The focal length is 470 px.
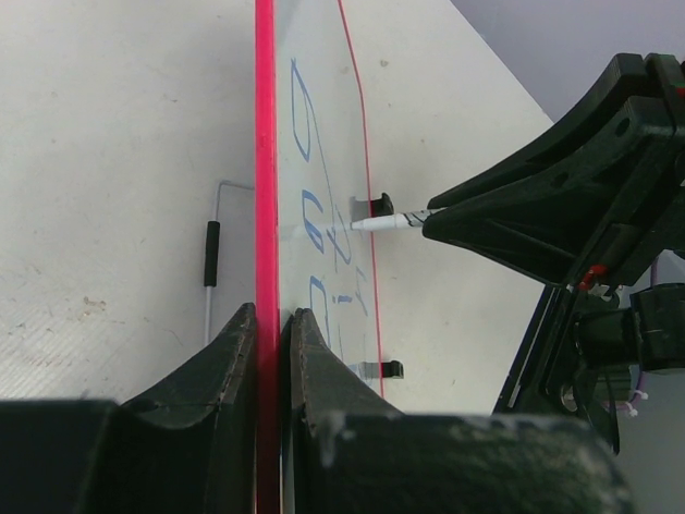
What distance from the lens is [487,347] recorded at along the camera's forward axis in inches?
20.07

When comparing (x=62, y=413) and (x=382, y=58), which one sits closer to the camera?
(x=62, y=413)

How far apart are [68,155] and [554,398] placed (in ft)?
1.743

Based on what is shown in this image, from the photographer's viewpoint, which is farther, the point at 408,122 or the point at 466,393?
the point at 408,122

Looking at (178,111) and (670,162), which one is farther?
(178,111)

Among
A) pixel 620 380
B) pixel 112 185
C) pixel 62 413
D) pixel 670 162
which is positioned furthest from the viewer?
pixel 620 380

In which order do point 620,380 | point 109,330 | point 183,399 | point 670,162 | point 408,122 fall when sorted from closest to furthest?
point 183,399, point 670,162, point 109,330, point 408,122, point 620,380

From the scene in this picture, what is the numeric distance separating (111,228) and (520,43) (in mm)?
601

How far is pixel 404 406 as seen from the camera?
0.434m

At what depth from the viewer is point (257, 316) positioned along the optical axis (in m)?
0.123

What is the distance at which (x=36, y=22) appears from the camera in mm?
343

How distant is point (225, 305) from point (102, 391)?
0.109 m

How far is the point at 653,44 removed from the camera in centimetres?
61.8

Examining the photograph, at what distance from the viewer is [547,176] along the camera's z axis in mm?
231

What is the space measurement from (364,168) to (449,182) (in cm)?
14.2

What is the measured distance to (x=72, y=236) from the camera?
32.0 cm

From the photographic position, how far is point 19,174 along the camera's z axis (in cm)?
31.0

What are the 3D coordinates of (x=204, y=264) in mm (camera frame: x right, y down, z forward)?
(-111, 6, 367)

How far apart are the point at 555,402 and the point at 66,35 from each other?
0.589 metres

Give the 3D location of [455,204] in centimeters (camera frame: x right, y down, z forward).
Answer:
(6.2, -2.9, 27.2)

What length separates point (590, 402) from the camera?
0.565 meters

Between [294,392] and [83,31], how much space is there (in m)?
0.404

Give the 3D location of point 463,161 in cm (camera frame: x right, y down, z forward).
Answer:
(13.8, -11.0, 56.5)
